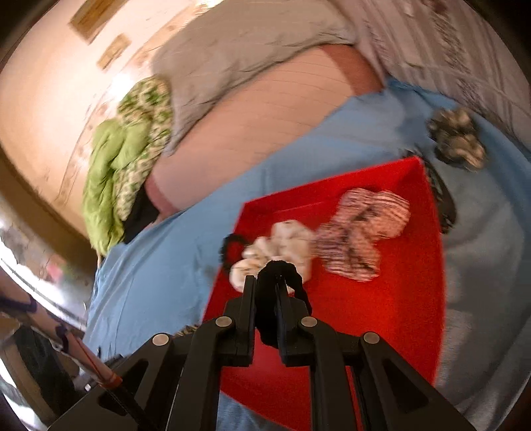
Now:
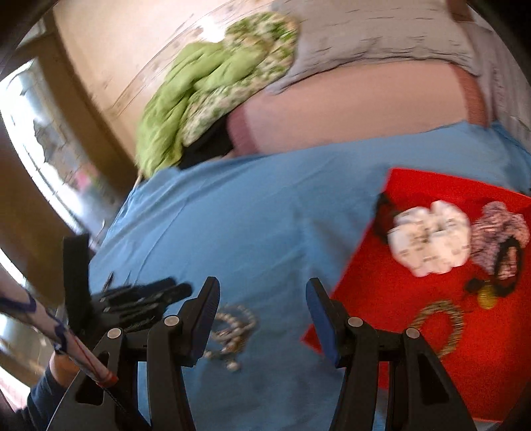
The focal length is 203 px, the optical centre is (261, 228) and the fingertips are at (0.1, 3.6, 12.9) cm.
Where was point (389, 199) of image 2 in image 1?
[240, 235]
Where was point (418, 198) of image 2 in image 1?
[269, 222]
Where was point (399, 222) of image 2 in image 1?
[243, 257]
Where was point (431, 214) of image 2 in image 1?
[270, 239]
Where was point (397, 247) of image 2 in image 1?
[235, 283]
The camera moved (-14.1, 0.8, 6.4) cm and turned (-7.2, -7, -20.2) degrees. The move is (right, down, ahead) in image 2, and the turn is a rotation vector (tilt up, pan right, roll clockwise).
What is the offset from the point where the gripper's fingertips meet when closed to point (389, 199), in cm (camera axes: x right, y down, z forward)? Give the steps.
Match in image 1: (240, 235)
Lens distortion: too large to triangulate
Estimated depth ≈ 19.6 cm
Right of the camera ≈ 14.5 cm
Down from the camera ≈ -3.2 cm
From the fingertips = (right, down, depth) - fingertips = (14.5, -3.2, 19.6) - (0.1, 3.6, 12.9) = (14.4, -6.8, 6.7) cm
Between the fingers? no
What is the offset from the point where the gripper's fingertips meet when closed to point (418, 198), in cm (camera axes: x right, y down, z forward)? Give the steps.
Match in image 1: (269, 222)
Lens distortion: too large to triangulate
Estimated depth ≈ 20.2 cm
Right of the camera ≈ 20.2 cm
Down from the camera ≈ -3.8 cm
From the fingertips = (right, down, depth) - fingertips = (20.2, -3.8, 20.2) - (0.1, 3.6, 12.9) = (20.1, -7.4, 7.3) cm
Between the fingers? no
